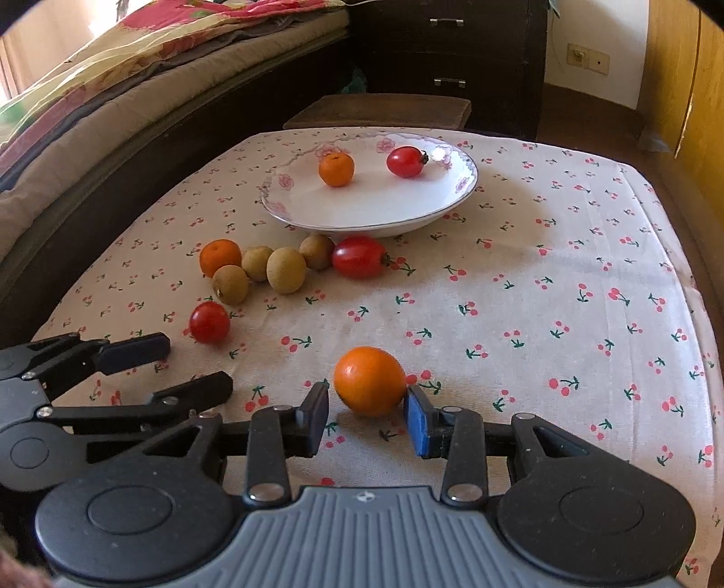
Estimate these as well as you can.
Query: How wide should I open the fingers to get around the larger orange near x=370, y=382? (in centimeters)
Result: 3.0 centimeters
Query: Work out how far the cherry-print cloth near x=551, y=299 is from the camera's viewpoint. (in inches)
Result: 7.8 inches
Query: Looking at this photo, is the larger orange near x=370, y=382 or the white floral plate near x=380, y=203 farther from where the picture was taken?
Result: The white floral plate
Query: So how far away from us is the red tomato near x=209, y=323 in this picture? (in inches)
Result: 7.5 inches
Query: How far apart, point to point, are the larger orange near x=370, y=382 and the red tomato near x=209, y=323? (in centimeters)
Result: 11.6 centimeters
